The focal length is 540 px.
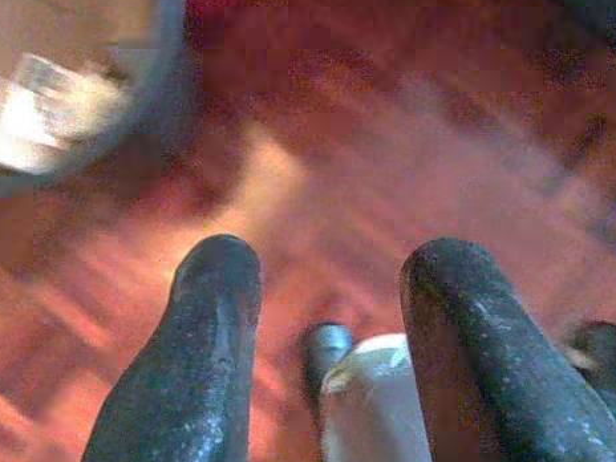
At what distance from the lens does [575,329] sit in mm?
641

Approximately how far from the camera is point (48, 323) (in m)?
0.63

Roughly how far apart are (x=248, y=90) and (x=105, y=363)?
37.3 centimetres

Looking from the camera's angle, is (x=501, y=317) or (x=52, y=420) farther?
(x=52, y=420)

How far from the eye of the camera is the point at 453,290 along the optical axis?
0.261 feet

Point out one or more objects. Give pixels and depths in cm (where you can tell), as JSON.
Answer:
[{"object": "parquet floor", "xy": [421, 148], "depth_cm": 65.0}, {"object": "black bin", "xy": [162, 93]}]

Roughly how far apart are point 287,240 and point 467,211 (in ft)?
0.73

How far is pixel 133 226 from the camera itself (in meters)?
0.64

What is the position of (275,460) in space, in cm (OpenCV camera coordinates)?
(-3.9, 27.2, 62.1)

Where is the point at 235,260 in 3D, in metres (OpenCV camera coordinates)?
(-0.012, 0.005, 0.089)

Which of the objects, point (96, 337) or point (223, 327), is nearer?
point (223, 327)

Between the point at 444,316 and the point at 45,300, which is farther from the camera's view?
the point at 45,300

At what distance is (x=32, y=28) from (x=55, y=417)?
0.44m

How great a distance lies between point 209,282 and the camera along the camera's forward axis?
0.08m

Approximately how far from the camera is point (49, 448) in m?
0.61

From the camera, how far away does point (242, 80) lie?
65.3cm

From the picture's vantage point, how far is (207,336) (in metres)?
0.07

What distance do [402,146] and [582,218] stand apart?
0.773 feet
